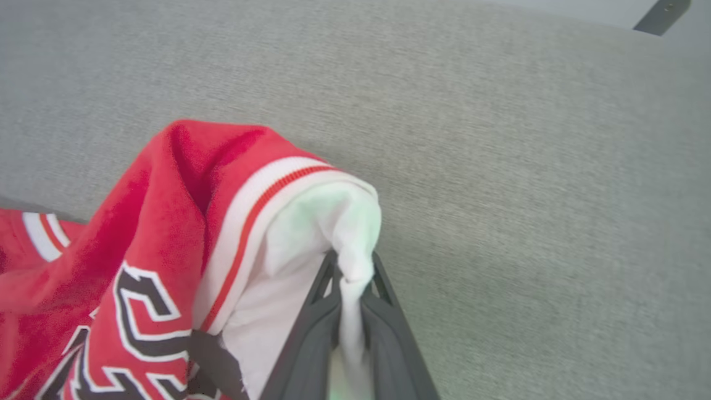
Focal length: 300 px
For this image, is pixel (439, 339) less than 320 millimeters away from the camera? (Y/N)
Y
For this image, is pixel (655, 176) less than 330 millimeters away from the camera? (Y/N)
Y
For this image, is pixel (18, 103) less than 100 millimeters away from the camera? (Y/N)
N
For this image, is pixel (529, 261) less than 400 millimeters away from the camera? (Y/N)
Y
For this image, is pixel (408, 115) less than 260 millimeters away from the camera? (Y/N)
Y
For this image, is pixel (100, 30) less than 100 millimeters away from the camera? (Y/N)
N
